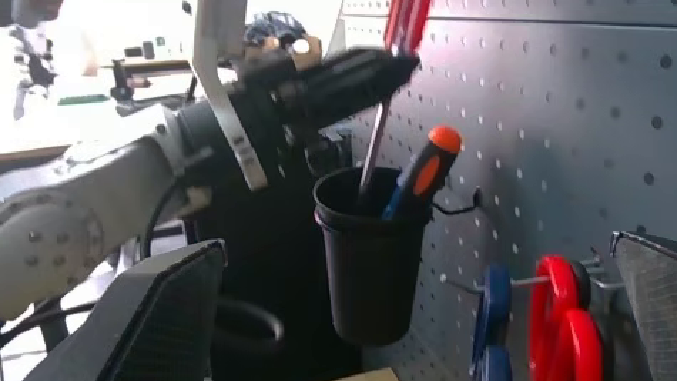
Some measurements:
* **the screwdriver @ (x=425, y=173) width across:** 2.4 cm
